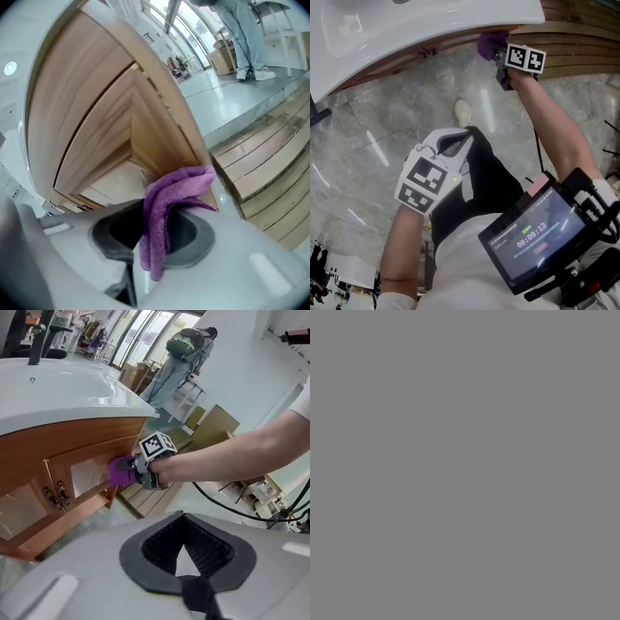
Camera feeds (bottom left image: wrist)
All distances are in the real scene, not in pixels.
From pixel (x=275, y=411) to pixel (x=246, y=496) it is 1.99 meters.
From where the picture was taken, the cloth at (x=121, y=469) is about 0.36 meters away.
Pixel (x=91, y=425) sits 0.23 meters from the camera.
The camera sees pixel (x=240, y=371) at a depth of 1.36 meters.
